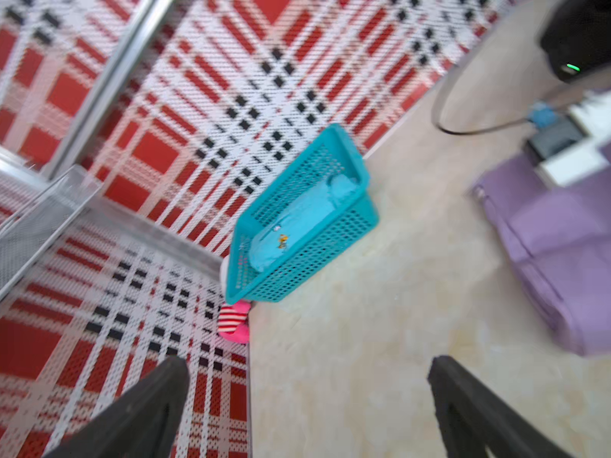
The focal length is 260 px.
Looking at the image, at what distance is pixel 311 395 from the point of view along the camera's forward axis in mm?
390

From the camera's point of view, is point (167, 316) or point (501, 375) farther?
point (167, 316)

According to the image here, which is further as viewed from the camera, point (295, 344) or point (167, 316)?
point (167, 316)

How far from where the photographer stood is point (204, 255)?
71.4 centimetres

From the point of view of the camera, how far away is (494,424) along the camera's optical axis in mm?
65

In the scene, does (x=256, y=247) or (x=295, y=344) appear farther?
(x=256, y=247)

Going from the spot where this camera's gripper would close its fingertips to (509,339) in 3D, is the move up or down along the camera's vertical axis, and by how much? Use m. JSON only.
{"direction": "down", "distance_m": 0.054}

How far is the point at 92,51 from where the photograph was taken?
421 millimetres

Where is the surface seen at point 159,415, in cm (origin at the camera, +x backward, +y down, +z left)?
(-8.2, 5.5, 4.6)

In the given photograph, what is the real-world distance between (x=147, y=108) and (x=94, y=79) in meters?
0.084

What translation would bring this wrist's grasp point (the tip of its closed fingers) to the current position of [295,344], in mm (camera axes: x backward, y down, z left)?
(-367, 144, 17)

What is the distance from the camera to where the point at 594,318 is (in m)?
0.206

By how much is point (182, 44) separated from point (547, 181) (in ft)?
1.811

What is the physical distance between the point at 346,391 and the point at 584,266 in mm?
288

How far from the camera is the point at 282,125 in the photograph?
0.581m

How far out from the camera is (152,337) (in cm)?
48.8

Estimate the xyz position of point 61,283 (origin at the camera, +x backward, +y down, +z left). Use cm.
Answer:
(-42.7, 8.5, 40.7)

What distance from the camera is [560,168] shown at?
7.79 inches

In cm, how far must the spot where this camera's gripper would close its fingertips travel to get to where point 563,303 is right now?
25.3

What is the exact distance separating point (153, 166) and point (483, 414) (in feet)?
2.101

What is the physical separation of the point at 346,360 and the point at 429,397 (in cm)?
12.0

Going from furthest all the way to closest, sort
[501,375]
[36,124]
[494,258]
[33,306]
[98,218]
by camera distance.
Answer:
[98,218]
[36,124]
[33,306]
[494,258]
[501,375]

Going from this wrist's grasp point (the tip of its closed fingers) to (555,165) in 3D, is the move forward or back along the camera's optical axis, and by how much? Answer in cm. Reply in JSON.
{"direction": "forward", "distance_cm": 10.2}

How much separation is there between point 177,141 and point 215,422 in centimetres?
52.0

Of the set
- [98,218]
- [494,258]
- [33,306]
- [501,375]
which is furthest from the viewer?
[98,218]

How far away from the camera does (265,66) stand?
506 millimetres

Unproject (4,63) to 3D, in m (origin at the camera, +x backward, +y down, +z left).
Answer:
(-0.402, -0.246, 0.477)
